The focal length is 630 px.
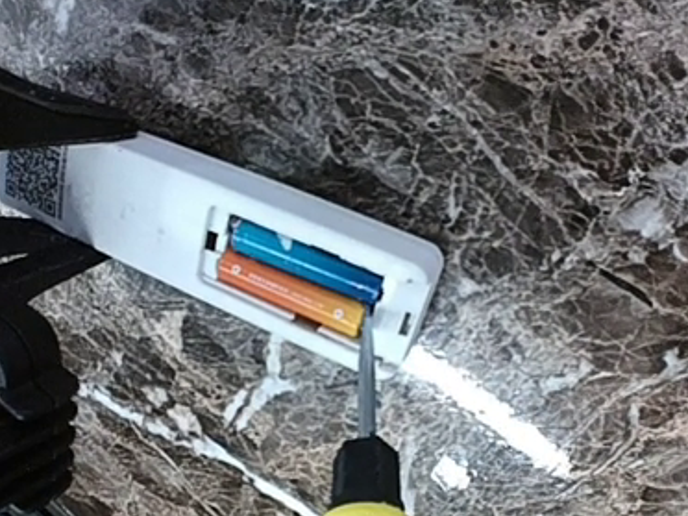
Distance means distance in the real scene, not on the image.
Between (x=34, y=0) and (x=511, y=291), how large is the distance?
189mm

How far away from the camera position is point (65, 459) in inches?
3.53

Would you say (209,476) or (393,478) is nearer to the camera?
(393,478)

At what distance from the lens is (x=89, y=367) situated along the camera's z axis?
0.227m

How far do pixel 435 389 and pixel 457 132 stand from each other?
0.242 ft

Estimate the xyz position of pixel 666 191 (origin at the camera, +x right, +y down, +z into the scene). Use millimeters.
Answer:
(82, -18, 147)

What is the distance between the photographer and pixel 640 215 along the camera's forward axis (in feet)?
0.493

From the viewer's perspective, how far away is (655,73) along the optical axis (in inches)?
5.54

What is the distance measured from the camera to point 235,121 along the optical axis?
0.182 metres

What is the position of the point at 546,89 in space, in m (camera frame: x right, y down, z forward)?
(0.051, -0.043, 0.151)

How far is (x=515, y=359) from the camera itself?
0.559 ft

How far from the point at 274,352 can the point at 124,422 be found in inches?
3.02

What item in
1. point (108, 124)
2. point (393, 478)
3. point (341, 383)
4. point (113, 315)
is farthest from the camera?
point (113, 315)

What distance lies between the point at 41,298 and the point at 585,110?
201 millimetres

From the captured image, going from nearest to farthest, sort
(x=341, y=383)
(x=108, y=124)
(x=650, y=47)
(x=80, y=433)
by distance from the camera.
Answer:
(x=650, y=47), (x=108, y=124), (x=341, y=383), (x=80, y=433)

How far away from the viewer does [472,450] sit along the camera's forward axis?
181mm

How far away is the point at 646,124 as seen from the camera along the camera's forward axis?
0.475 ft

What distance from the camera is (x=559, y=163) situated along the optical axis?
6.09 inches

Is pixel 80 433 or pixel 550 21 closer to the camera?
pixel 550 21

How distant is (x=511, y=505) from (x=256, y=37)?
16.0 cm

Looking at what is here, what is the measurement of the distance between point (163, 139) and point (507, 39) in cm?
10.1

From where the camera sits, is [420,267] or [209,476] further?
[209,476]

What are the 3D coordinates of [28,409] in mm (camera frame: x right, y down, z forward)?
(-43, 20, 78)
